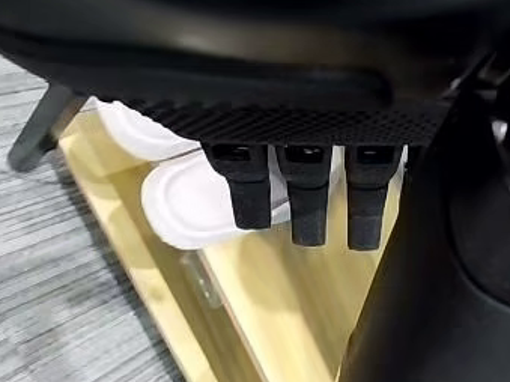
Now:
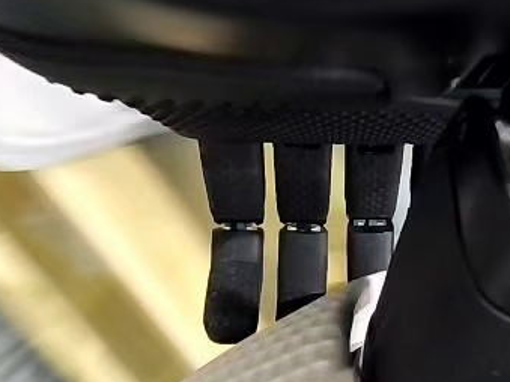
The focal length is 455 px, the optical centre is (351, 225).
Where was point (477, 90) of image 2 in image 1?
on the gripper
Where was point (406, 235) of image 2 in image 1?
on the gripper
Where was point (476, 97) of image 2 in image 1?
on the gripper
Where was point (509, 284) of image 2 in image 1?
on the gripper
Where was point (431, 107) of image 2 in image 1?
on the gripper
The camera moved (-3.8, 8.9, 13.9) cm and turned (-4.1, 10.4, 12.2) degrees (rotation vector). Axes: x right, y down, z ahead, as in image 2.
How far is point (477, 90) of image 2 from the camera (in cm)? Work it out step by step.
Match in image 1: it moves with the camera, so can't triangulate
Estimated depth: about 5.8 cm
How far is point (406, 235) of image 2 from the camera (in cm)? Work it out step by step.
Match in image 1: it moves with the camera, so can't triangulate
Estimated depth: about 6.1 cm
